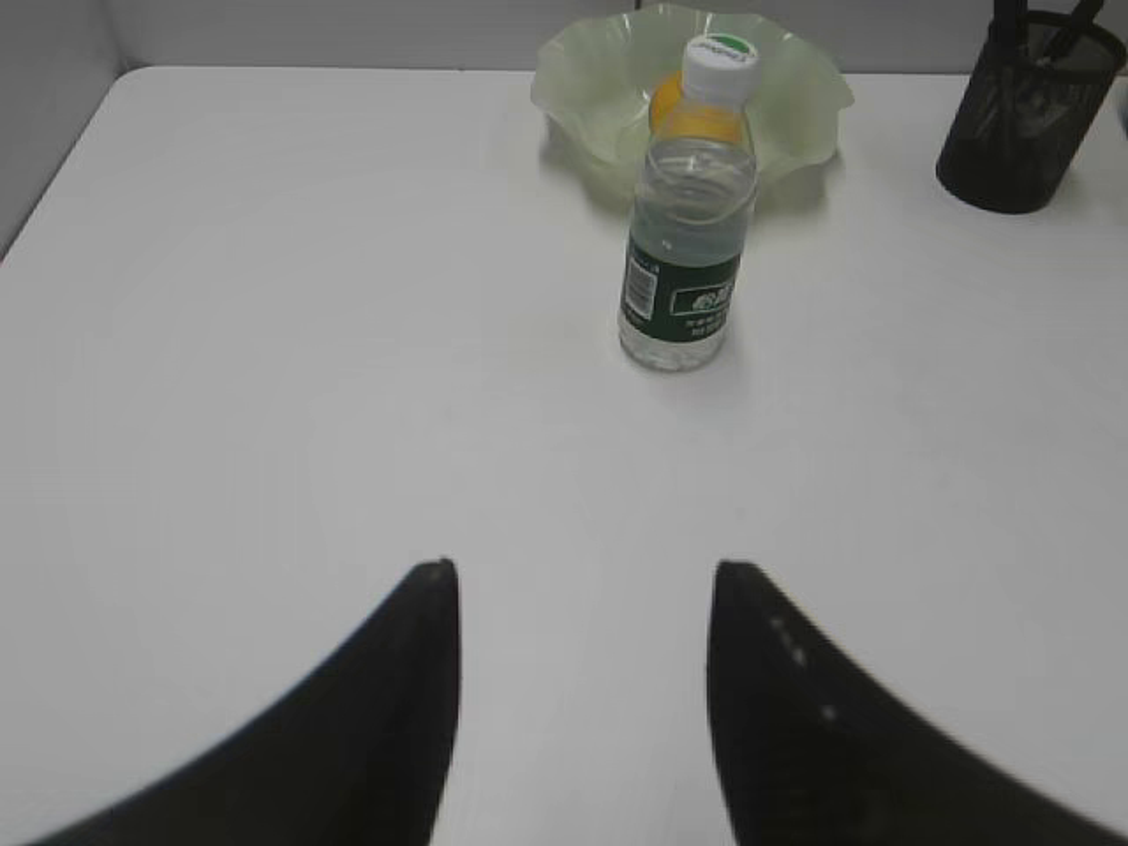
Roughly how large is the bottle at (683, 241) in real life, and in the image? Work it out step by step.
Physical size ≈ 17.1 cm
Edge pixels: (656, 369), (729, 35)
Size in the image = sqrt((729 - 656)^2 + (369 - 35)^2) = 342 px
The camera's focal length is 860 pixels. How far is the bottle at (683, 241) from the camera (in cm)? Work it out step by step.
Depth = focal length * physical size / size in the image = 860 * 17.1 / 342 = 43.0 cm
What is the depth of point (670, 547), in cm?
40.1
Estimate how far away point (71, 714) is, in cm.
34.1
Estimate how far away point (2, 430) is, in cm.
43.2
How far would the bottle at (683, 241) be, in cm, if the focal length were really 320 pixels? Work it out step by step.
Depth = focal length * physical size / size in the image = 320 * 17.1 / 342 = 16.0 cm
